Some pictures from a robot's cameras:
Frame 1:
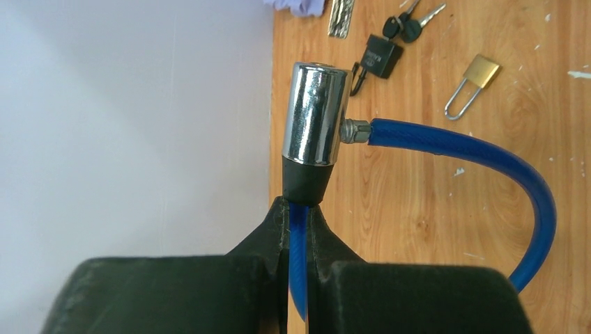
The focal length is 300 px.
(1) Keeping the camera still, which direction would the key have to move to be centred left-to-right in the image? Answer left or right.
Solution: left
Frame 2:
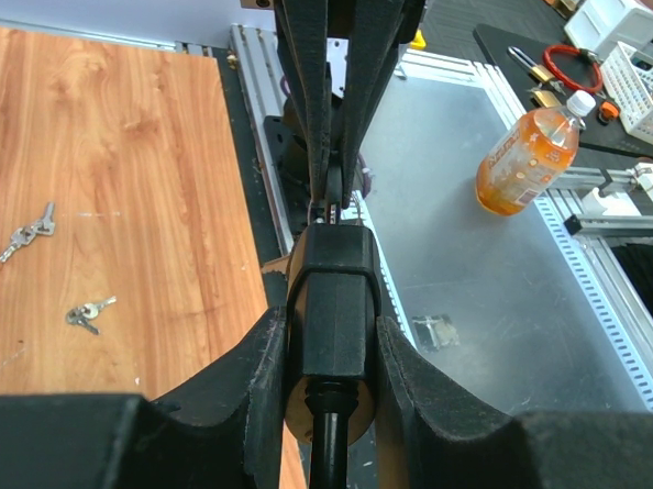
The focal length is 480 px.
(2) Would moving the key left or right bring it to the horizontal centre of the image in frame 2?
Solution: right
